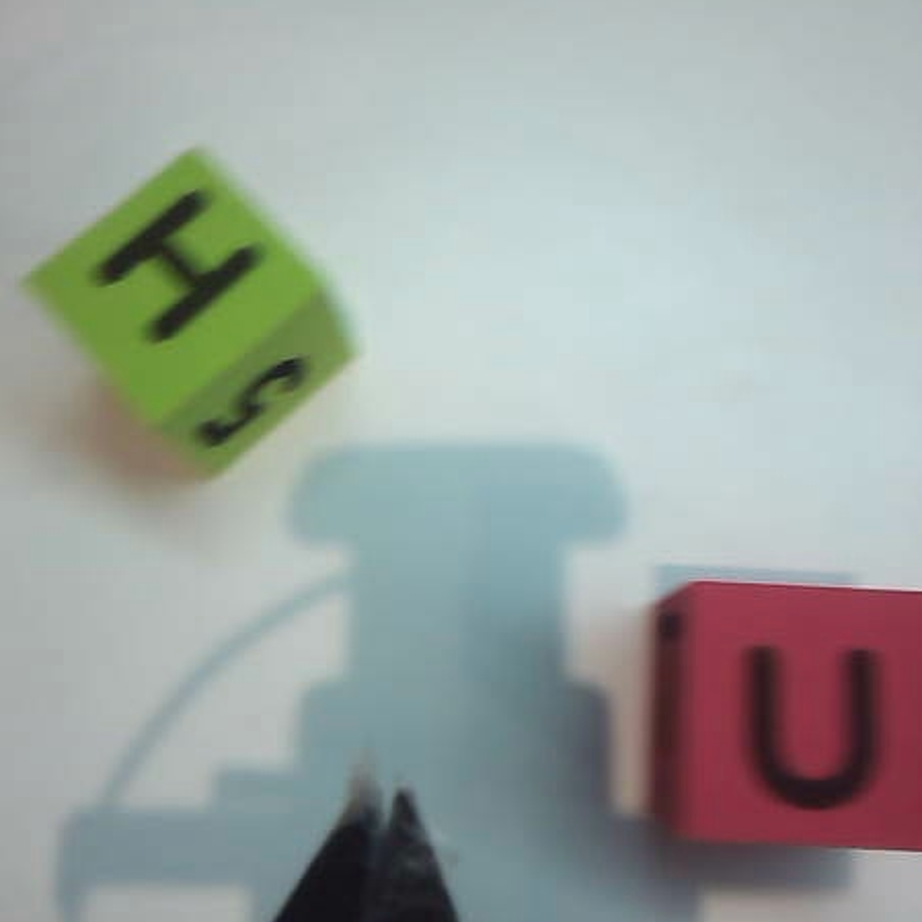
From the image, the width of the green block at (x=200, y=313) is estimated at 65mm.
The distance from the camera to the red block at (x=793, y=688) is 190mm.
